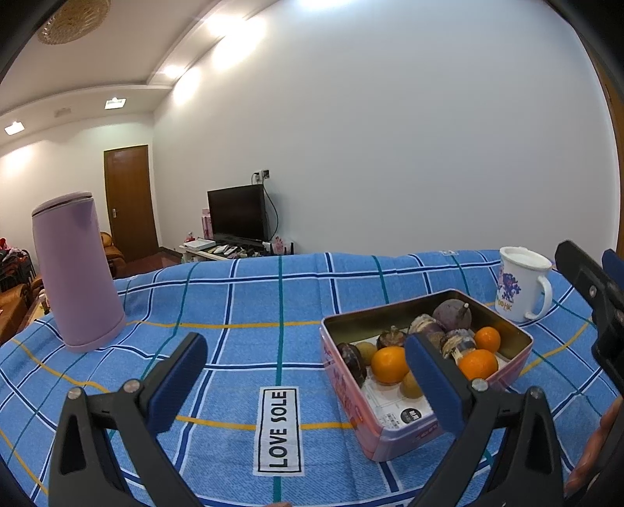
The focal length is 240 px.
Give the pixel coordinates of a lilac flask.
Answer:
[77, 269]

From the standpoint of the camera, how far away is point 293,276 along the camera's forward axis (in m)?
0.37

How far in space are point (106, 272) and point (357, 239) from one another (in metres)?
1.36

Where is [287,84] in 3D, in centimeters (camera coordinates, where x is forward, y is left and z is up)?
(141.5, 13.4, 137.6)

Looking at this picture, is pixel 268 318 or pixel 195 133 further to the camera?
pixel 195 133

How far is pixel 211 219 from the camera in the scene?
221.1 cm

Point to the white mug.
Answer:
[522,287]

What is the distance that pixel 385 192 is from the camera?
1261 millimetres

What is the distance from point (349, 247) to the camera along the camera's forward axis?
1.52 meters

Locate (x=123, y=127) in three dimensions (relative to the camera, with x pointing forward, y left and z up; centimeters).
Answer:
(283.0, 332.6, 253.6)

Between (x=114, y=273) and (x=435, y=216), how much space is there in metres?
3.52

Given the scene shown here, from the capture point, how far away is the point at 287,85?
141.5cm

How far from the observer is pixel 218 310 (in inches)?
13.16

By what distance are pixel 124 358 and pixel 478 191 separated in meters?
1.39

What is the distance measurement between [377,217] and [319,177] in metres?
0.48

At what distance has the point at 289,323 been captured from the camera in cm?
31.6

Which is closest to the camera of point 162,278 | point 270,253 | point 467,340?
point 467,340

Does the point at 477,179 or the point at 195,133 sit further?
the point at 195,133

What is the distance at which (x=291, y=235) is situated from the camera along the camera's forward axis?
1.81 metres
